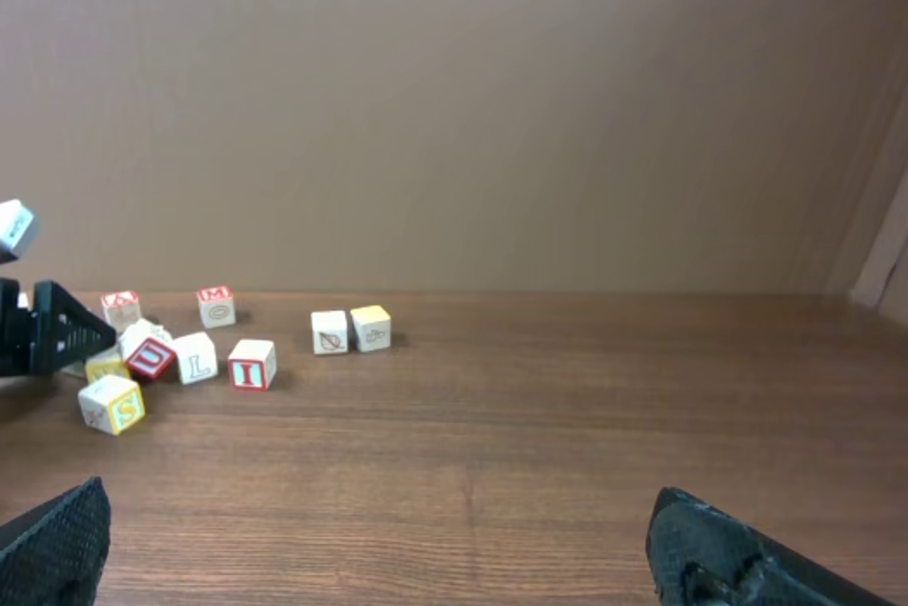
**Question:** If a cloth were dragged sideways across the view toward the right, which would be the final one it met, the lettered cube at (111,399) or the plain-faced cube at (372,320)?
**Answer:** the plain-faced cube

**Question:** Would a gripper entering from the right border of the photo reach the lettered cube at (111,399) sooner than one entering from the left border?
**Answer:** no

